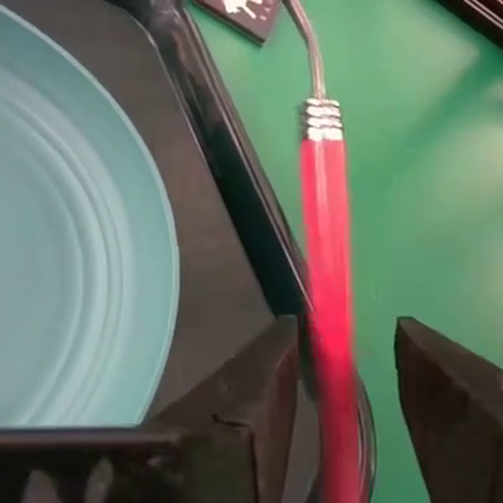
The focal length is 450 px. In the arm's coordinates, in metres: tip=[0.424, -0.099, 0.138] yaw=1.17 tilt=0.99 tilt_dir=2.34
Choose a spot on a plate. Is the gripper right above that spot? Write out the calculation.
Plate: at (17, 243)
Where the gripper would land: (188, 418)
Gap right in the picture ≈ -0.084 m
Gap up in the picture ≈ 0.061 m
Picture right, in the arm's axes = (cos(yaw), sin(yaw)) = (cos(1.17), sin(1.17)) = (0.390, 0.921)
Picture up, in the arm's axes = (-sin(yaw), cos(yaw)) = (-0.921, 0.390)
Move = gap right × picture right + gap up × picture up = -0.084 × (0.390, 0.921) + 0.061 × (-0.921, 0.390) = (-0.089, -0.054) m
Target = tip + move = (0.424, -0.099) + (-0.089, -0.054) = (0.335, -0.153) m
Distance to move = √((-0.089)² + (-0.054)²) = 0.104 m
Lined up (within 0.02 m)? 0.104 ≥ 0.02, so no
